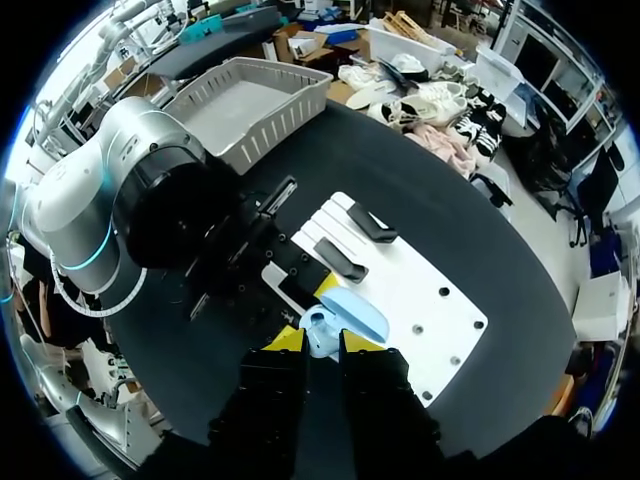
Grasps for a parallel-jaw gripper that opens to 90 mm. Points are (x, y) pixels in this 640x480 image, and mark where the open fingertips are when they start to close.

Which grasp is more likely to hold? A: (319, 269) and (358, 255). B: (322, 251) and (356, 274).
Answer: A

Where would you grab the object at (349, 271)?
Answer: [[328, 276], [350, 250]]

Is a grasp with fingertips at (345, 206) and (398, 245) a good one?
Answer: Yes

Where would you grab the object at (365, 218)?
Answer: [[359, 240], [379, 217]]

